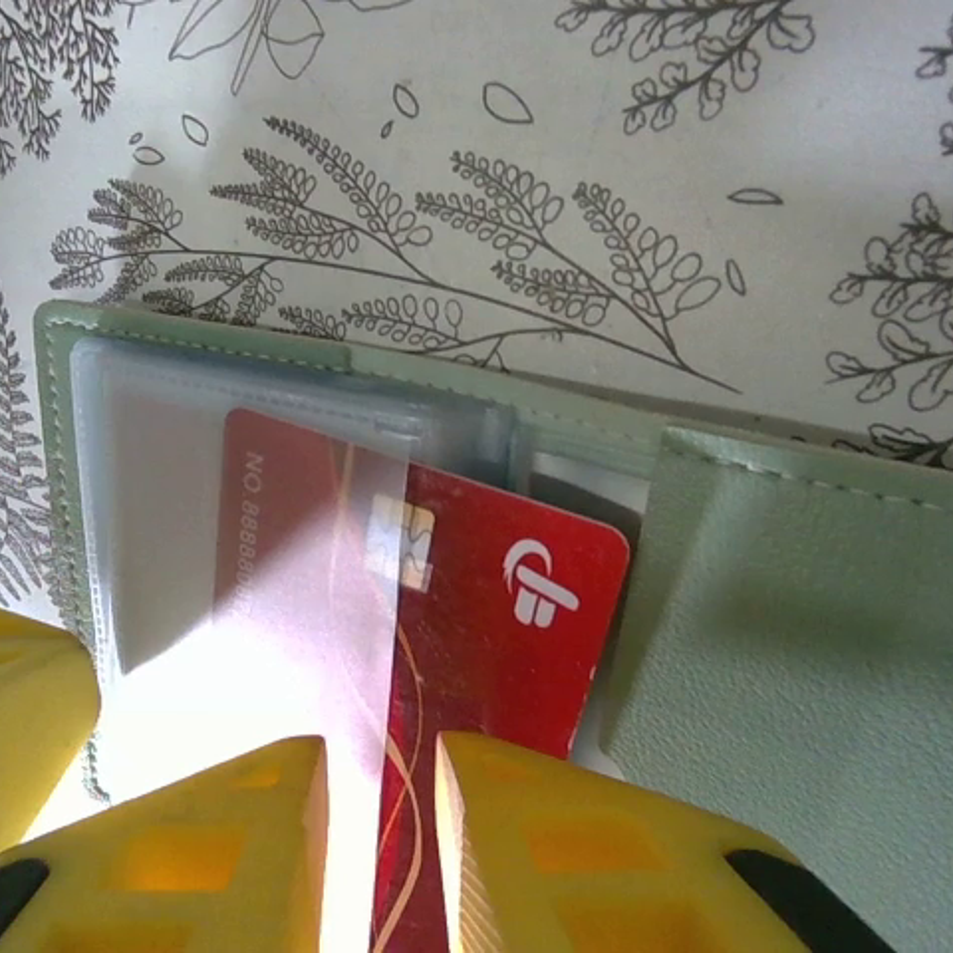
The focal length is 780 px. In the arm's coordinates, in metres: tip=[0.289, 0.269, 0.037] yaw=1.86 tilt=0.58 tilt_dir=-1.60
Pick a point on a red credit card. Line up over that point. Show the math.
Red credit card: pixel (519, 598)
Going straight down, the gripper lands at: (425, 727)
Error right in the image: about 0.013 m
Error up in the image: about 0.021 m
Image right, in the arm's axes = (cos(yaw), sin(yaw)) = (cos(1.86), sin(1.86)) = (-0.285, 0.958)
Image up, in the arm's axes = (-sin(yaw), cos(yaw)) = (-0.958, -0.285)
Move = error right * image right + error up * image up = 0.013 * (-0.285, 0.958) + 0.021 * (-0.958, -0.285) = (-0.024, 0.006) m
Target = tip + move = (0.289, 0.269) + (-0.024, 0.006) = (0.265, 0.275) m
Length of the move = sqrt((-0.024)^2 + 0.006^2) = 0.025 m
Lined up before the move (within 0.02 m)? 0.025 >= 0.02, so no
